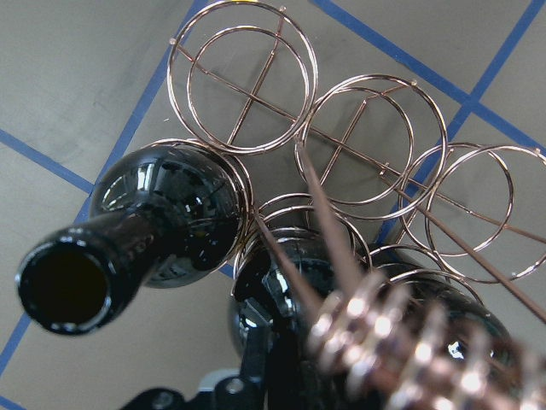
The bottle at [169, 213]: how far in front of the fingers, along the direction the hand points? 0.021 m
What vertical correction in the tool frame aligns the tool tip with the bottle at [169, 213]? 0.053 m up
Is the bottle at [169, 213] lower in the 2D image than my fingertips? No
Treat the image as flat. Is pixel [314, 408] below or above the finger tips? Below
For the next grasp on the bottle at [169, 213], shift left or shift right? Left
